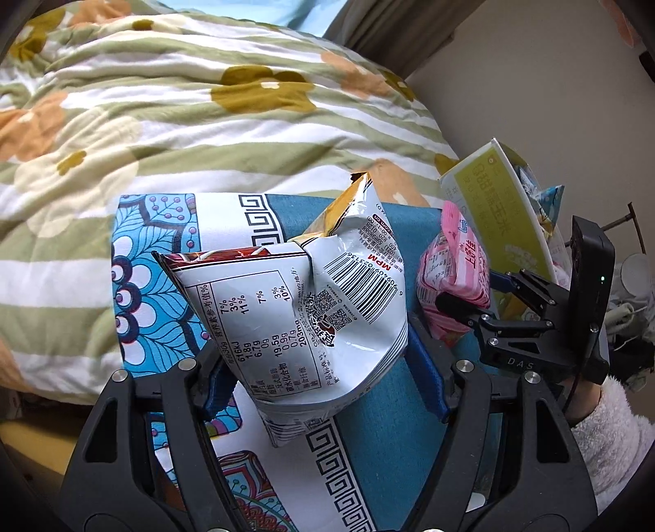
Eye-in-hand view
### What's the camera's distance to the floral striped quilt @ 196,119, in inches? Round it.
Its depth is about 16 in.

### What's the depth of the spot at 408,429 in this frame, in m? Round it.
Approximately 0.19 m.

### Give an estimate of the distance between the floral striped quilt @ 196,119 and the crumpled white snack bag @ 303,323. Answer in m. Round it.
They're about 0.52 m apart.

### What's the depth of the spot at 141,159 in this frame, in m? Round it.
Its depth is about 0.34 m.

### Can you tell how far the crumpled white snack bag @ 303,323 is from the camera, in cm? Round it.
Estimated at 8 cm.

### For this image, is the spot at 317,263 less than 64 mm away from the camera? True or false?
False

